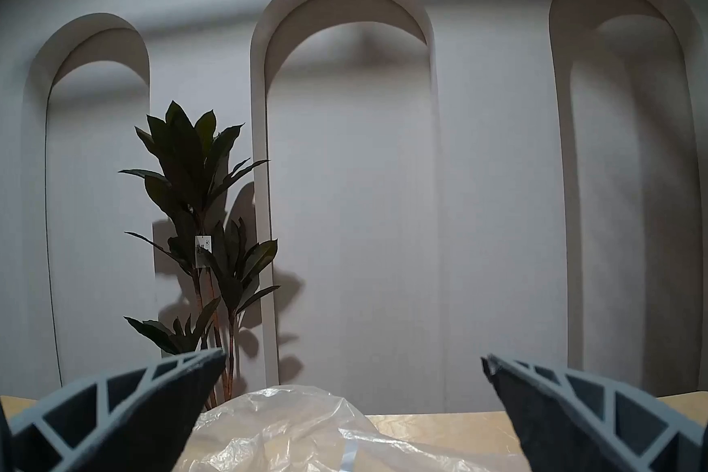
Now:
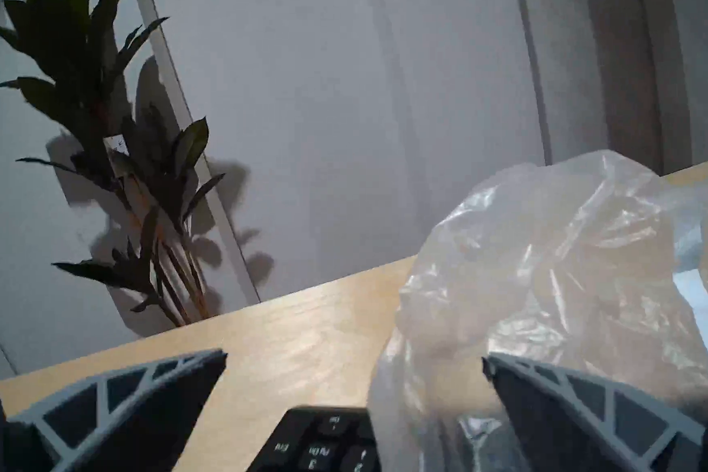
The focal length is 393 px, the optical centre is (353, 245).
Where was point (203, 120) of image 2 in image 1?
[275, 241]
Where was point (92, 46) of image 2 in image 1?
[208, 167]
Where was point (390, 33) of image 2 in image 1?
[443, 205]
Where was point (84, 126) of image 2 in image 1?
[184, 222]
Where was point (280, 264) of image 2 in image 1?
[306, 370]
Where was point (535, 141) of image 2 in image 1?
[561, 323]
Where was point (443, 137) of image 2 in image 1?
[472, 301]
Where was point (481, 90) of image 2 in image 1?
[515, 268]
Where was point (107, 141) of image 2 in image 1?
[198, 239]
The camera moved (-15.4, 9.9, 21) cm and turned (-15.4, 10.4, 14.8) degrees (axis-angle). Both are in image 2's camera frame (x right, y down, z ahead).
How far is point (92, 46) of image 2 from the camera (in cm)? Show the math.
Match in image 1: (208, 167)
Lens distortion: too large to triangulate
Depth ~ 102.4 cm
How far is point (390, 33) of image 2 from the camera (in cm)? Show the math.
Match in image 1: (443, 205)
Lens distortion: too large to triangulate
Depth ~ 133.3 cm
